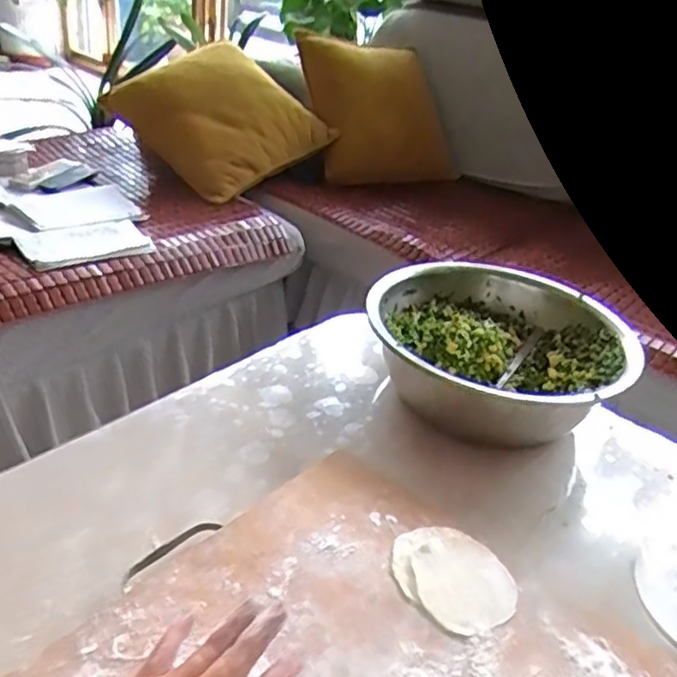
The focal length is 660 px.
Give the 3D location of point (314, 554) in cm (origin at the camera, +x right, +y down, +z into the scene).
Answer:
(-1.8, 16.0, 49.0)

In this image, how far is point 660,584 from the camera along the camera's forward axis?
53.1 centimetres

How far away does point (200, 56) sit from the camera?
145.7cm

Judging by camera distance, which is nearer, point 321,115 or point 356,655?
point 356,655

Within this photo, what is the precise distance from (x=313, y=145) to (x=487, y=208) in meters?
0.415

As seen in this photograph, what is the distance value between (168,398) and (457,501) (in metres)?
0.296

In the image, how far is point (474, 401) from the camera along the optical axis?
1.966ft

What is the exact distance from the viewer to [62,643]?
0.408m

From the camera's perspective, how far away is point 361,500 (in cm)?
54.5

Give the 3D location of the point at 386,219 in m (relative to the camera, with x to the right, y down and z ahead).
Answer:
(0.100, -0.244, 1.361)

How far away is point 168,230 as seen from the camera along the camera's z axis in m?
1.196

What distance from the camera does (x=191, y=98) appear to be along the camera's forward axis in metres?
1.362

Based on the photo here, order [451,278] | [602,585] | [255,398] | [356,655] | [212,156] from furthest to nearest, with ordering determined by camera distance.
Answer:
[212,156] → [451,278] → [255,398] → [602,585] → [356,655]

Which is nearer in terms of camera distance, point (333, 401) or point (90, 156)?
point (333, 401)

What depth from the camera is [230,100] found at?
4.540 feet

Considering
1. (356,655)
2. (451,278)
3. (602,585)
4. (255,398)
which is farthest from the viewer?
(451,278)

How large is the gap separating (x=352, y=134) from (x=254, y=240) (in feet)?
1.492

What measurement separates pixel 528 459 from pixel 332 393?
20.8cm

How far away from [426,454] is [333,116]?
1066 mm

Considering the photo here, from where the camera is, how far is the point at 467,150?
161.2cm

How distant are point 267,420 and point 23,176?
0.935 m

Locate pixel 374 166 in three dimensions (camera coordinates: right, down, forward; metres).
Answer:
(0.083, -0.400, 1.541)

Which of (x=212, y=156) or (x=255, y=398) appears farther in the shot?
(x=212, y=156)
